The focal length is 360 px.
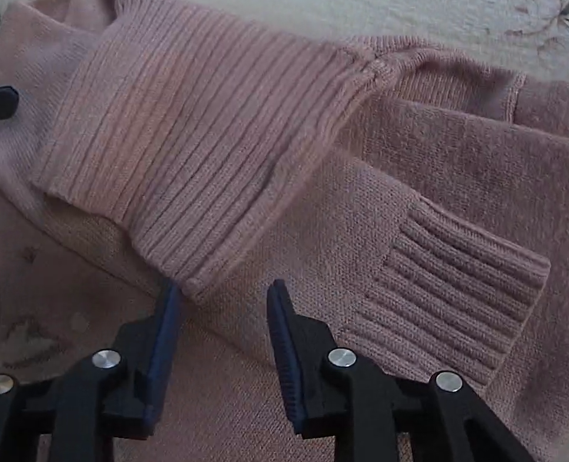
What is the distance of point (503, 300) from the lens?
5.37 inches

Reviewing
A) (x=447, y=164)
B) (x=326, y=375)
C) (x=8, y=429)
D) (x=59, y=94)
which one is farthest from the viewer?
(x=59, y=94)

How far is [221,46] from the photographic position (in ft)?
0.57

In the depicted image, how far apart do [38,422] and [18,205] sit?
19.0 cm

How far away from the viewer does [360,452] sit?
5.8cm

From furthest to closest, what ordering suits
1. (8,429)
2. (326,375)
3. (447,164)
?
(447,164) → (326,375) → (8,429)

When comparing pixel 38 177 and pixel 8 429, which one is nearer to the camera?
pixel 8 429

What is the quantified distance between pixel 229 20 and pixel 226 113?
60 millimetres

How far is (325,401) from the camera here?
76mm

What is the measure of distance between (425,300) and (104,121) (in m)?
0.18

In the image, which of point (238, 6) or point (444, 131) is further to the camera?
point (238, 6)

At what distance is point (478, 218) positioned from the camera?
0.483ft

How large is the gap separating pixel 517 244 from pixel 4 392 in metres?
0.19

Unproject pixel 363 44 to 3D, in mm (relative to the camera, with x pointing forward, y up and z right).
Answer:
(174, 98, 46)

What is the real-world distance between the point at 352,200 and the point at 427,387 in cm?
9.9

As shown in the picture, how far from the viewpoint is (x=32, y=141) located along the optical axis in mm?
193

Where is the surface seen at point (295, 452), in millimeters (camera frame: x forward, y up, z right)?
(148, -105, 9)

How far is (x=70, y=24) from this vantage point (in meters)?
0.21

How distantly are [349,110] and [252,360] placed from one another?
0.417 ft

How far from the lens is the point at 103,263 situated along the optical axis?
179 millimetres

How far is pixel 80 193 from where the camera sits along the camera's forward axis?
172 mm

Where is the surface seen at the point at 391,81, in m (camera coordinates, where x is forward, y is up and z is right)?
(0.168, 0.074, 0.057)

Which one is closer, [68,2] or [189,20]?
[189,20]
